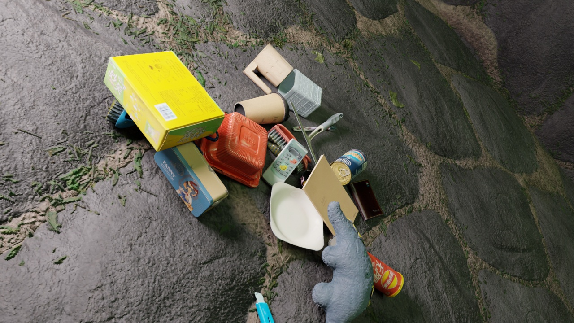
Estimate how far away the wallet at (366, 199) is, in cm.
124.9
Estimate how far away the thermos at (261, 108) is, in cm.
112.0
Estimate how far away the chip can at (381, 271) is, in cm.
107.1
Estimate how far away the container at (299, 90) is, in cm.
125.0
